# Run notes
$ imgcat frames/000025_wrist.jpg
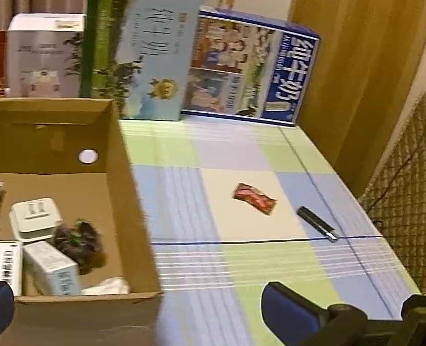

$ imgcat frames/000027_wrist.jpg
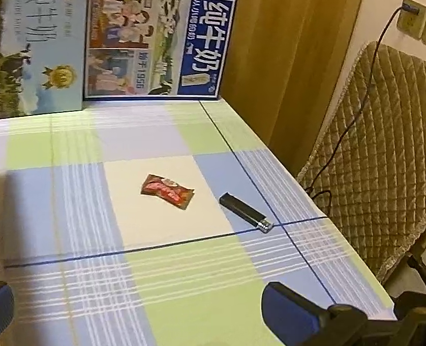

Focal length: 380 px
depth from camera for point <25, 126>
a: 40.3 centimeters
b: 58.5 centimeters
b: 58.5 centimeters

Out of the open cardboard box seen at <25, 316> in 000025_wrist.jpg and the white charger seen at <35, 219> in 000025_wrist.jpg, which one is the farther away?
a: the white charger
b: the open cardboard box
a: the white charger

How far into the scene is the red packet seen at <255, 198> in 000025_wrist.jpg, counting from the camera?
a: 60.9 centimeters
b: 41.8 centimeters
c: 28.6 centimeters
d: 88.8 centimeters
a: 60.9 centimeters

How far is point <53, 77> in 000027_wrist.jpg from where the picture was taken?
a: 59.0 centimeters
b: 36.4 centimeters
a: 59.0 centimeters

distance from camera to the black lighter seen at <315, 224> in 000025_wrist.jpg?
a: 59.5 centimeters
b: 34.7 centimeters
a: 59.5 centimeters

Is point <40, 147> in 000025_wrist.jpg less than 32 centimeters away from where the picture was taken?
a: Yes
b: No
b: No

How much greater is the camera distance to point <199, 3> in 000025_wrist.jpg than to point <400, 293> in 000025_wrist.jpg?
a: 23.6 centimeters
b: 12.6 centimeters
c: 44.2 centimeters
b: 12.6 centimeters

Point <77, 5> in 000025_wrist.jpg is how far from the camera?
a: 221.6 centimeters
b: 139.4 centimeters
b: 139.4 centimeters

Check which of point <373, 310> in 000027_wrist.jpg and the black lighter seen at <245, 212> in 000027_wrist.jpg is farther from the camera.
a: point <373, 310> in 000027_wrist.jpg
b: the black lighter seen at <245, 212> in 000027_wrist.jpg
b: the black lighter seen at <245, 212> in 000027_wrist.jpg

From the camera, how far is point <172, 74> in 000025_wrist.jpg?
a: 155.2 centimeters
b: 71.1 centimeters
b: 71.1 centimeters

